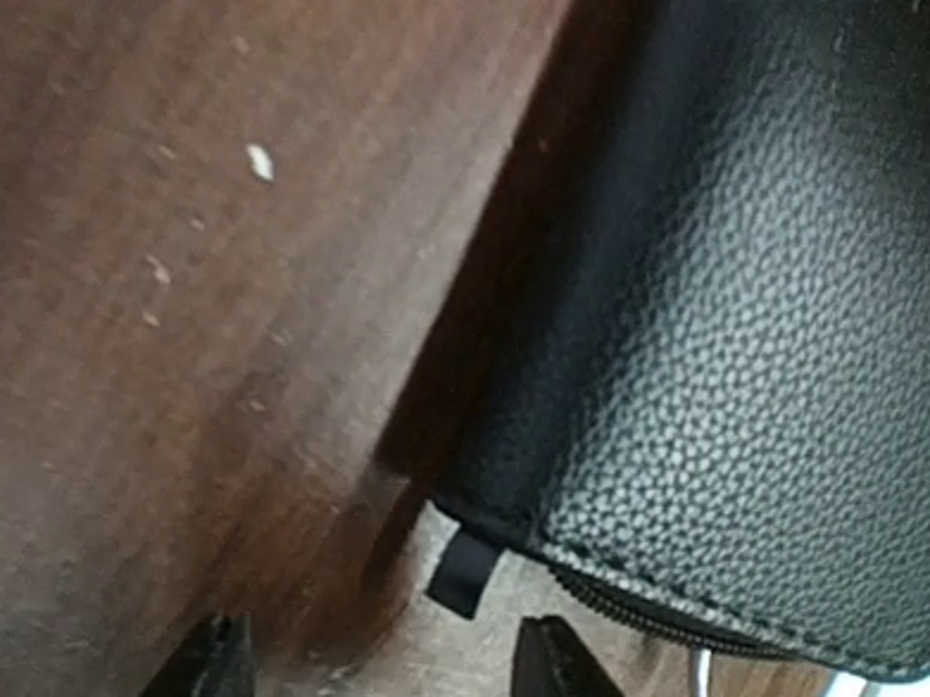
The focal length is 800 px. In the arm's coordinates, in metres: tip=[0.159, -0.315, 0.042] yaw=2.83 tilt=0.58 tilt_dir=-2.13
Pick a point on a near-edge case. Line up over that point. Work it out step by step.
Near-edge case: pixel (831, 243)
Spot straight below the gripper: (353, 587)
Error right in the picture ≈ 0.070 m
Error up in the picture ≈ 0.054 m
Picture right, in the arm's axes = (cos(yaw), sin(yaw)) = (cos(2.83), sin(2.83)) = (-0.952, 0.307)
Picture up, in the arm's axes = (-sin(yaw), cos(yaw)) = (-0.307, -0.952)
Move = error right * picture right + error up * picture up = 0.070 * (-0.952, 0.307) + 0.054 * (-0.307, -0.952) = (-0.083, -0.030) m
New position = tip + move = (0.159, -0.315) + (-0.083, -0.030) = (0.076, -0.345) m
Distance to move = sqrt((-0.083)^2 + (-0.030)^2) = 0.088 m
Lined up already (within 0.02 m)? 0.088 >= 0.02, so no
